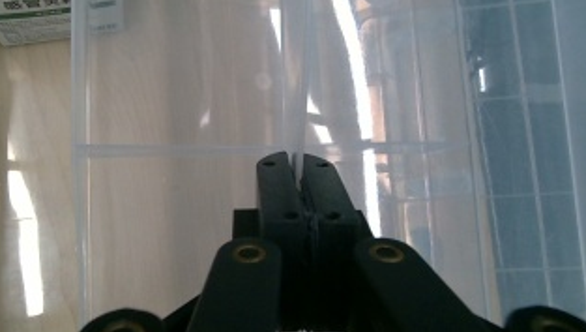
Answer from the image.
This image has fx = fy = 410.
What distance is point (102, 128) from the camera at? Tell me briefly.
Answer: The estimated depth of point (102, 128) from the camera is 26.2 centimetres.
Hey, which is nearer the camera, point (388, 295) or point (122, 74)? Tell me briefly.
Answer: Between point (388, 295) and point (122, 74), the one that comes first in depth is point (388, 295).
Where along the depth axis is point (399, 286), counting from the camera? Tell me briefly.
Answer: Relative to the camera, point (399, 286) sits at a depth of 6.6 centimetres.
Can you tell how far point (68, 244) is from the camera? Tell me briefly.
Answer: Relative to the camera, point (68, 244) sits at a depth of 25.4 centimetres.
